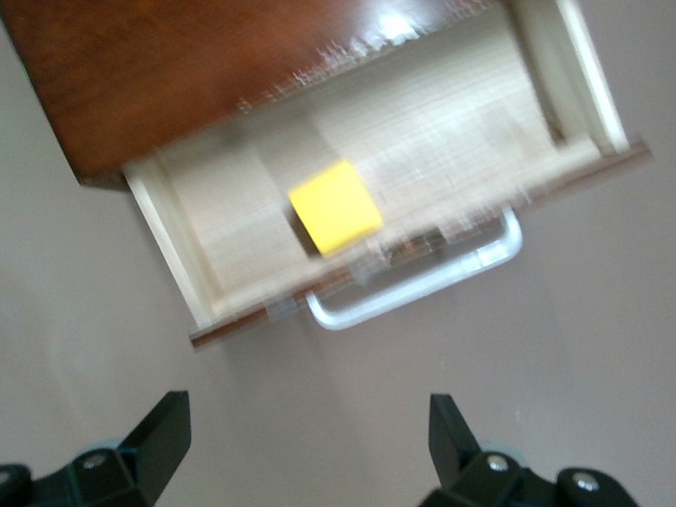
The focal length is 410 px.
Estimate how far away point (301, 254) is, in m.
0.34
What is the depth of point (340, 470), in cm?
47.5
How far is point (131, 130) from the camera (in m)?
0.25
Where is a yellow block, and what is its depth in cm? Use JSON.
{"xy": [336, 210], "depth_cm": 28.6}
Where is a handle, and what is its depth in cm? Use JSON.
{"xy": [503, 248], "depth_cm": 30.4}
